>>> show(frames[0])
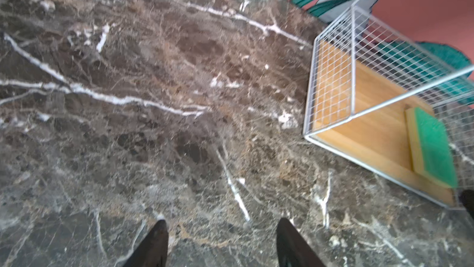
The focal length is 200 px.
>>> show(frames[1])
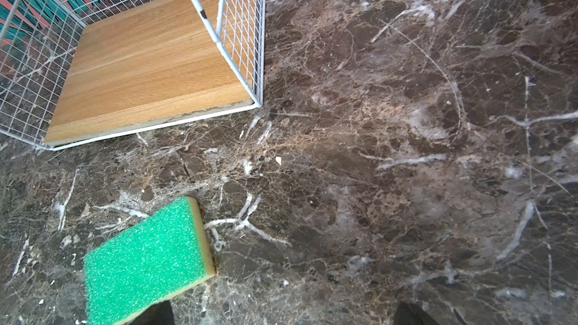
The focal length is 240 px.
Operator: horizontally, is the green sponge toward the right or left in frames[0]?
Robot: right
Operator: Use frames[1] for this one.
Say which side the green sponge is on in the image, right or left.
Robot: left
